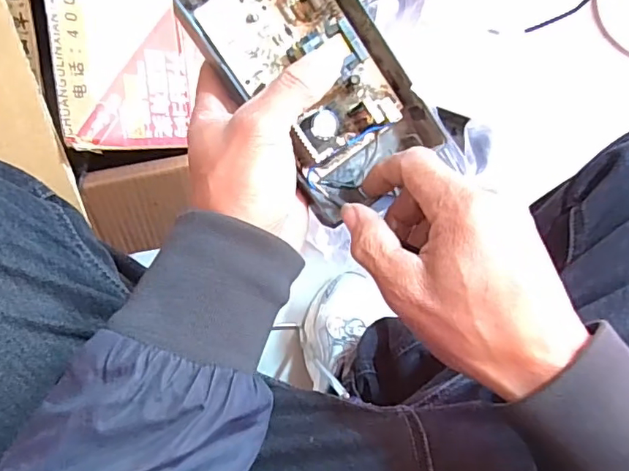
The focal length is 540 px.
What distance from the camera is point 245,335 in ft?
0.907

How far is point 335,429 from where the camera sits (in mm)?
342

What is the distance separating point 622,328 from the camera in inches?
14.86

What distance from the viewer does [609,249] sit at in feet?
1.307

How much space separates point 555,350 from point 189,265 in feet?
0.585

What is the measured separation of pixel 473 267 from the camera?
0.853 ft

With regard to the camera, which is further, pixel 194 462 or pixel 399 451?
pixel 399 451

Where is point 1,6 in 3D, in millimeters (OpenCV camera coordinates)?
(-247, -180, 404)

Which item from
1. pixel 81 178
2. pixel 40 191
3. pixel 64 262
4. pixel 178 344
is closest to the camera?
pixel 178 344

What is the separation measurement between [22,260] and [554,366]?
26.4 cm

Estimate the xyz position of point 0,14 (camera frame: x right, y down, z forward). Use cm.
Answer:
(-24.6, -17.3, 40.2)

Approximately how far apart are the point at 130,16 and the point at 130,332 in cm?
30.1

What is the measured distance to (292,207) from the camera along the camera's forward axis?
0.299m

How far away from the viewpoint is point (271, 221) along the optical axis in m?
0.284

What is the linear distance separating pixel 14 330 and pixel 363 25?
26.3 centimetres

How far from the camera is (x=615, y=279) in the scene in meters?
0.388

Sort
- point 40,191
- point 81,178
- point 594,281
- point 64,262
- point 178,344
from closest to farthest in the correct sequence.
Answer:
point 178,344 < point 64,262 < point 40,191 < point 594,281 < point 81,178

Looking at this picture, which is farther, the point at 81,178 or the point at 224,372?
the point at 81,178

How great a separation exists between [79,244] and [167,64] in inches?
8.46

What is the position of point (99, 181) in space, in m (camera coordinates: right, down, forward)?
(-0.191, -0.048, 0.465)

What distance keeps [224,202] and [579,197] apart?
302mm

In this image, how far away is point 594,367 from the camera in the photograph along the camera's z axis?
0.256 meters

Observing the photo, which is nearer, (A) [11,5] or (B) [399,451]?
(B) [399,451]
